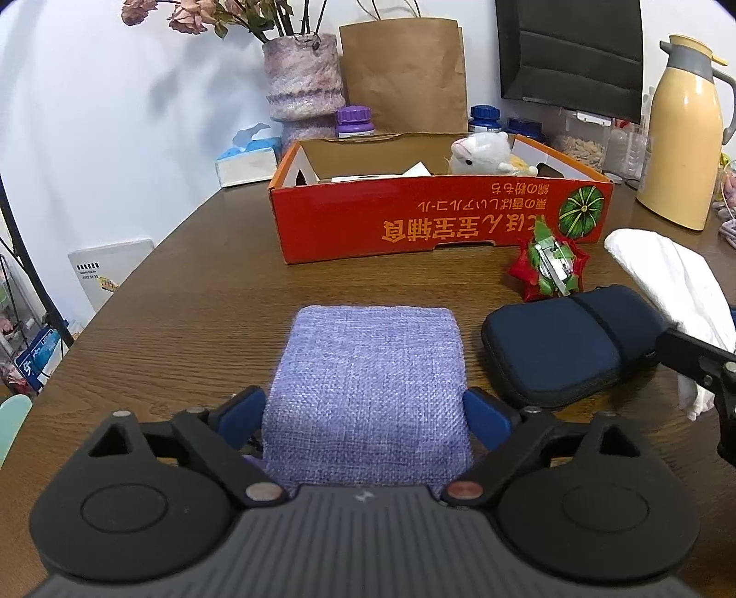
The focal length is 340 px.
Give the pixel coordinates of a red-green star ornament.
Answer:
(550, 272)

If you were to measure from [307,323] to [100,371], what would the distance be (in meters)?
0.18

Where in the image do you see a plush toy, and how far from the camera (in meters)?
[481, 154], 0.301 meters

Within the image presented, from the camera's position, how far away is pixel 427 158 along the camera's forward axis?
1.496ft

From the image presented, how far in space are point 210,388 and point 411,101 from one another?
0.53m

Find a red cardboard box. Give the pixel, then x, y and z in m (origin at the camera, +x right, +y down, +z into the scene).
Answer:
(437, 221), at (0.060, -0.072, 0.278)

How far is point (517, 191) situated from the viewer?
10.35 inches

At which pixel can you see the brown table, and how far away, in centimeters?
(193, 295), 27.3 centimeters

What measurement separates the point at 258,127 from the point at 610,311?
0.58 meters

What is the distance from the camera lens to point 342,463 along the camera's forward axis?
12.8 cm

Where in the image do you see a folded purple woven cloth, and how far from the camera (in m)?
(368, 364), 0.168 m

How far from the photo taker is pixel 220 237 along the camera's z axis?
14.30 inches

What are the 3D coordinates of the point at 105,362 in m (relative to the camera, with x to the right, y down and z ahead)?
(-0.205, 0.044, 0.211)

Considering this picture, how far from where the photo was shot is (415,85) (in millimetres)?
479

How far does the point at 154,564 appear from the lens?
3.3 centimetres

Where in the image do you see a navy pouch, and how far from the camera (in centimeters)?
(552, 350), 16.0 centimeters

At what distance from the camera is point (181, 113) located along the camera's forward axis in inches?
23.01

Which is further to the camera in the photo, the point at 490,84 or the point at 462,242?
the point at 490,84

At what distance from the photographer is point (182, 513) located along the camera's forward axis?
1.84 inches

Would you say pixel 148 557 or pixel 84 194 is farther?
pixel 84 194

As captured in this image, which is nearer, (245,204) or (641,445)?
(641,445)

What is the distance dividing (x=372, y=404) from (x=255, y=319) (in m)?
0.13

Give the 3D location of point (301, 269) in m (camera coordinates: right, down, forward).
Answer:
(-0.055, -0.032, 0.290)
